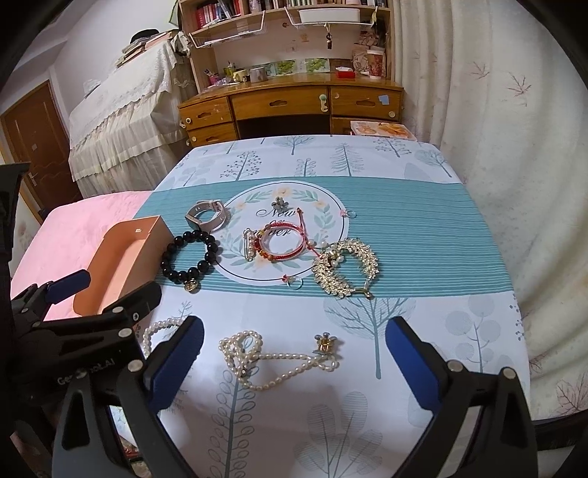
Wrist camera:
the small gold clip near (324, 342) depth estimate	19.0 centimetres
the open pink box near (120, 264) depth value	29.7 centimetres
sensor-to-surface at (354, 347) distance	19.3 centimetres
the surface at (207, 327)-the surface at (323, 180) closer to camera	the surface at (207, 327)
